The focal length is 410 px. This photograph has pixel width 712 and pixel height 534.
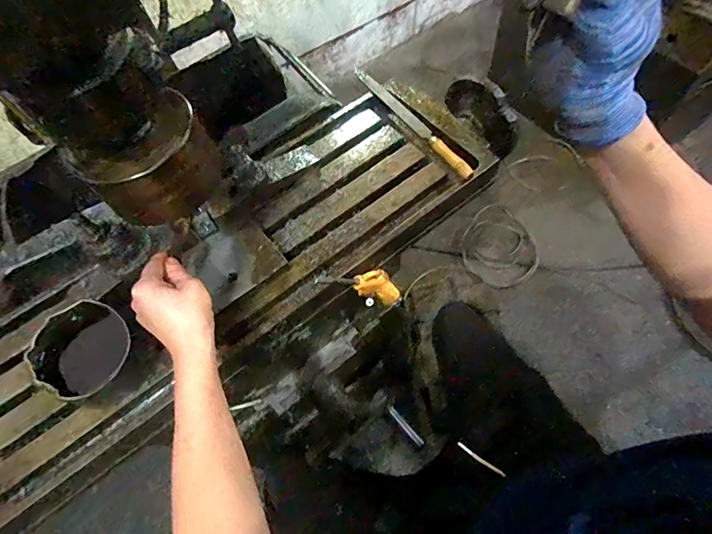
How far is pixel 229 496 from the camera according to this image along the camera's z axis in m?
0.33

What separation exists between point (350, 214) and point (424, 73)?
1.75 metres

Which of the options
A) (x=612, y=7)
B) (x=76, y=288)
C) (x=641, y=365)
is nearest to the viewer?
(x=612, y=7)

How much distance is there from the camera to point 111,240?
0.47m

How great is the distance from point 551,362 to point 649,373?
0.927 ft

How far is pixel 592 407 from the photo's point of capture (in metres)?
1.27

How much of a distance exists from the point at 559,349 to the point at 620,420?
0.892ft

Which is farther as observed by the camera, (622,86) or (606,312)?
(606,312)

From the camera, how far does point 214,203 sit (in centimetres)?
53.5

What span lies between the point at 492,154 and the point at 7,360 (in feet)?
2.40

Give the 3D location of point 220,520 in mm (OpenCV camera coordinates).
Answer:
(-100, 187, 310)

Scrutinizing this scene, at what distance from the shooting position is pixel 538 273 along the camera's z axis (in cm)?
146.8

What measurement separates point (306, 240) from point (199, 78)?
36.0 cm

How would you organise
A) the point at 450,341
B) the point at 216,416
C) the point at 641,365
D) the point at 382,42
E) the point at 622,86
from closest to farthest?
1. the point at 622,86
2. the point at 216,416
3. the point at 450,341
4. the point at 641,365
5. the point at 382,42

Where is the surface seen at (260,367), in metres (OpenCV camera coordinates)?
(-0.142, 0.149, 0.623)

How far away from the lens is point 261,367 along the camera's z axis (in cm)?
62.4

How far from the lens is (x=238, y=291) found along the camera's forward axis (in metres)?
0.52

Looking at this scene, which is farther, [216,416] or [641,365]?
[641,365]

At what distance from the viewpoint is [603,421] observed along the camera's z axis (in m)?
1.24

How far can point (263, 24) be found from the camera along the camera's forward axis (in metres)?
1.66

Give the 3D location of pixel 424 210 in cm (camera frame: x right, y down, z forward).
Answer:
(9.5, -7.7, 56.1)

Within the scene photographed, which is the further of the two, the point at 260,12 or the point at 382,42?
the point at 382,42

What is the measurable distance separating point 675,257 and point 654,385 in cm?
121.6
